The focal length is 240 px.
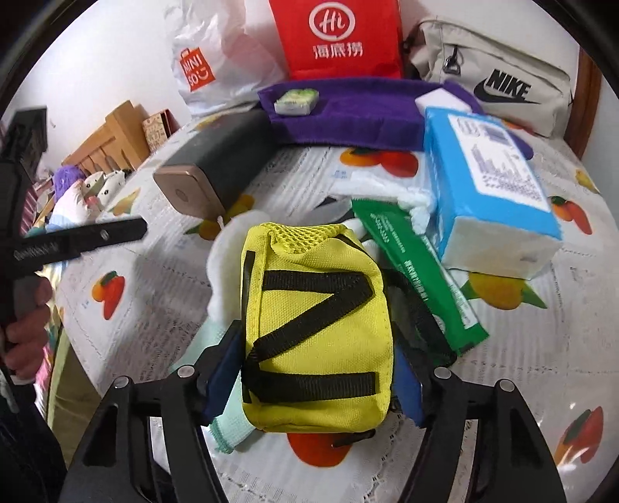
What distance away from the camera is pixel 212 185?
0.618 feet

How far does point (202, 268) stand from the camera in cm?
18.7

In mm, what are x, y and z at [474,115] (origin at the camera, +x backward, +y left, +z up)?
(-159, -156, 143)

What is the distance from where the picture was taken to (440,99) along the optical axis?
225 millimetres

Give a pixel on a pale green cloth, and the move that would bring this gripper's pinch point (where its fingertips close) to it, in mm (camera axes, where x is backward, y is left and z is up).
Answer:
[228,426], offset (19, 52, -60)

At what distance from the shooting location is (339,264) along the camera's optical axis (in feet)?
0.359

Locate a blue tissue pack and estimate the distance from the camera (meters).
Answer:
(491, 182), 0.113 meters

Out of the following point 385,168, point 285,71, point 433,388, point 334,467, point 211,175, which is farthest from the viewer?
point 285,71

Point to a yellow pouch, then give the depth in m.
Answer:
(315, 329), 0.100 m

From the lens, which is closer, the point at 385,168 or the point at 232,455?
the point at 232,455

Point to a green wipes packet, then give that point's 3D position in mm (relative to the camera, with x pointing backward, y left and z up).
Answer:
[418,271], at (-142, -66, -5)

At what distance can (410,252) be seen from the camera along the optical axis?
14.8 cm

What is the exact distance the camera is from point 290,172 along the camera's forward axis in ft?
0.786

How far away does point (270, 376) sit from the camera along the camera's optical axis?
9.3 centimetres

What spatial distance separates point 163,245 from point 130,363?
124 millimetres

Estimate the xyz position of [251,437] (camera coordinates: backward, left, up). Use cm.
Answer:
(-11.1, 3.8, -10.4)

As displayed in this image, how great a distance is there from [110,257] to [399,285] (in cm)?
33.1

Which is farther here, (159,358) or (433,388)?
(159,358)

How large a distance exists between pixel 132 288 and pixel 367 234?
230mm

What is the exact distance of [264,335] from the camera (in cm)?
10.0

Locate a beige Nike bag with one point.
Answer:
[495,74]

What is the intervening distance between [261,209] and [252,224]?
0.075 m

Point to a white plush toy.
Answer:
(228, 263)
